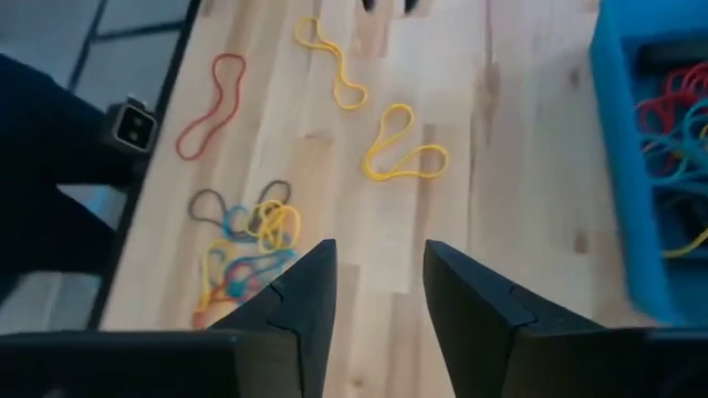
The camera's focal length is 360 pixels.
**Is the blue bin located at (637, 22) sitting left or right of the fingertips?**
Right.

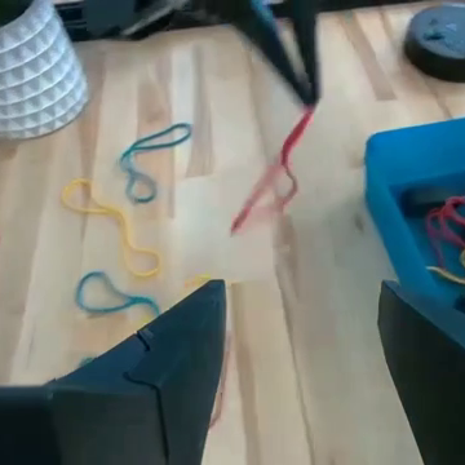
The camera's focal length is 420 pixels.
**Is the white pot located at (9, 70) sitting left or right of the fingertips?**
Left.

